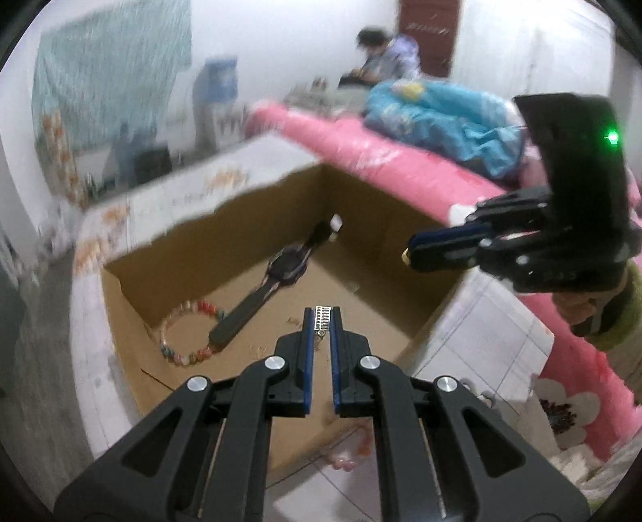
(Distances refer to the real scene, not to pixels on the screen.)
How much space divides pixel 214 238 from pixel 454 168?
1.880ft

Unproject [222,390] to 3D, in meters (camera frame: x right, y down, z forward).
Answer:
(-0.032, 0.042, 0.069)

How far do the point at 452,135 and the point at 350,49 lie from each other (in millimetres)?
2173

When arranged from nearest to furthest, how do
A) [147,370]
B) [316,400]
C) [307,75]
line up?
[147,370], [316,400], [307,75]

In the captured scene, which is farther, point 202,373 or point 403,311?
point 403,311

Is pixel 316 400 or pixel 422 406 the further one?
pixel 316 400

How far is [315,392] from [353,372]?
168 mm

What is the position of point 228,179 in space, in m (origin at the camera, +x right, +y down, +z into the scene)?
(-0.197, -0.174, 0.488)

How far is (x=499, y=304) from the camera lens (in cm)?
27.8

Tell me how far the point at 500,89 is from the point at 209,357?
2.781 metres

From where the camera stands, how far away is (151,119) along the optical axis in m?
1.299

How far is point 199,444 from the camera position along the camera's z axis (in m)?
0.046

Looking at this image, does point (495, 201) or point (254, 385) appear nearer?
point (254, 385)

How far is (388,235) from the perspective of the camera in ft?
0.955

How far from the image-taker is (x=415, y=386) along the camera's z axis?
0.070m

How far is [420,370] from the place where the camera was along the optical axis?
0.234m

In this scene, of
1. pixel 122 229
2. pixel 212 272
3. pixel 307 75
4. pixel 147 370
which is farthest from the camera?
pixel 307 75

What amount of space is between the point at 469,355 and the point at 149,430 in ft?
1.003

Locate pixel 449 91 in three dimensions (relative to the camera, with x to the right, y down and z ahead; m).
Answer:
(0.404, -0.533, 0.574)

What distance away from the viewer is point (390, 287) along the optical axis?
308 mm

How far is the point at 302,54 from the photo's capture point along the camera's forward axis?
1.609 m

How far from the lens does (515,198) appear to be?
14.6 cm

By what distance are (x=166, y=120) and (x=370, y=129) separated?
163.6cm
